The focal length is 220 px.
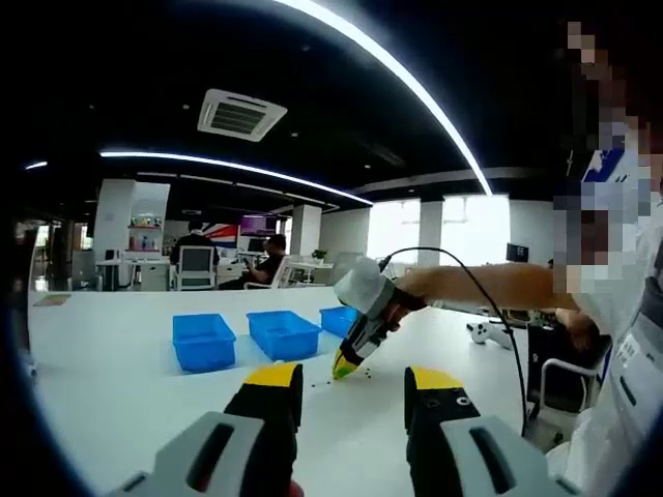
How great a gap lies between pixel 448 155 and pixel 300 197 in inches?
145.73

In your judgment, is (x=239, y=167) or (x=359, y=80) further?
(x=239, y=167)

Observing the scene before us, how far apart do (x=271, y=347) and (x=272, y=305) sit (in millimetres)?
465

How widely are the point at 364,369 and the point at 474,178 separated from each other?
4.190m

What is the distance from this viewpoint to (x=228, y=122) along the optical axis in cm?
183.6

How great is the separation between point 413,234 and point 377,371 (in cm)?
476.7

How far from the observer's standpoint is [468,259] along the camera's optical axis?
4.120 m

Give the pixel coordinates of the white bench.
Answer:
(113, 362)

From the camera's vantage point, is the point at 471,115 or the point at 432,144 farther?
the point at 432,144

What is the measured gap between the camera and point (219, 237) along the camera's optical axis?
4811mm

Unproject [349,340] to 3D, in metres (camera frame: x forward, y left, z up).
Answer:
(0.359, -0.001, -0.122)

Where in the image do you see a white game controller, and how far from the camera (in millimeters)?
(488, 333), 491 millimeters

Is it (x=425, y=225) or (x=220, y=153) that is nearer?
(x=220, y=153)

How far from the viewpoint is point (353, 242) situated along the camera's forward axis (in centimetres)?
557.8

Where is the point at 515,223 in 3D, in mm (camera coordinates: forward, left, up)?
(3449, -3379, 912)

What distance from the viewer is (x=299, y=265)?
4292mm

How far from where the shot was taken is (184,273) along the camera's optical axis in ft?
6.569

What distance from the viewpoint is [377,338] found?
12.64 inches

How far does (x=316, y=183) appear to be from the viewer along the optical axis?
429.4cm
